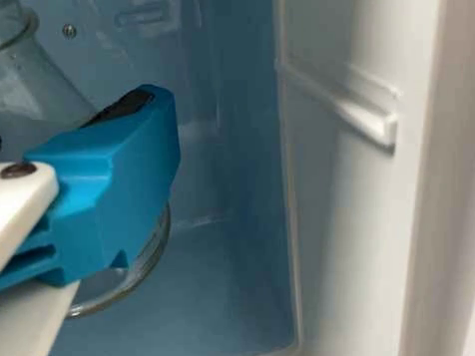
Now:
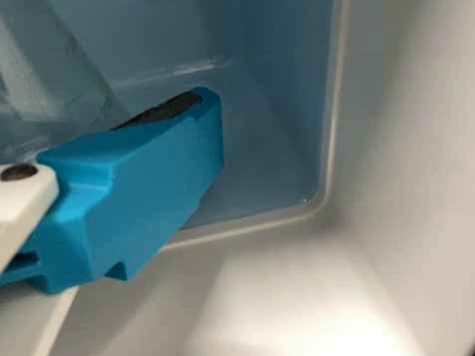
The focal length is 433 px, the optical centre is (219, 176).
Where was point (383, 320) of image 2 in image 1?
out of view
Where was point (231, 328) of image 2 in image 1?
out of view
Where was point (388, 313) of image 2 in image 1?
out of view
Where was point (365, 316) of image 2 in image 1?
out of view
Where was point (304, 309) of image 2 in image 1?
out of view
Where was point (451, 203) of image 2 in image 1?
out of view
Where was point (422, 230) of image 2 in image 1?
out of view
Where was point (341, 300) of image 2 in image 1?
out of view
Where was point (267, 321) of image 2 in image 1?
out of view
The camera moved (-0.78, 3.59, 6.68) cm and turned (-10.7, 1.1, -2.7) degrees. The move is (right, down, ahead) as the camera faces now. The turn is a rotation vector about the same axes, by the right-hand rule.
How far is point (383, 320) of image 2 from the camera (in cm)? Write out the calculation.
In image 1: out of view, so can't triangulate
Depth by eye ≈ 13.2 cm
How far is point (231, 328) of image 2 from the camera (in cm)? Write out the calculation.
In image 1: out of view, so can't triangulate
Depth by eye ≈ 14.0 cm
